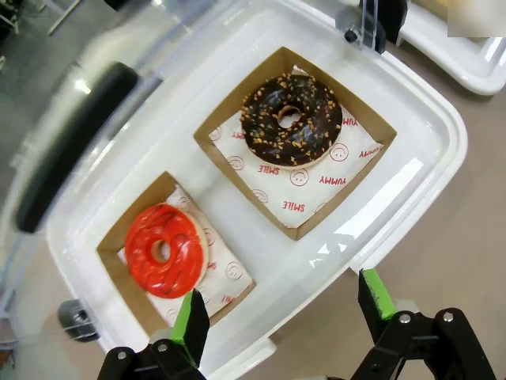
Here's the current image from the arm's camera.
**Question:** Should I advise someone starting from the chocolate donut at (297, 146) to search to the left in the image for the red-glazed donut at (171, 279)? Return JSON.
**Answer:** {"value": "yes"}

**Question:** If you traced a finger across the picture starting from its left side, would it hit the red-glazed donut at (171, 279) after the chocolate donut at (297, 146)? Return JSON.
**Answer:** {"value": "no"}

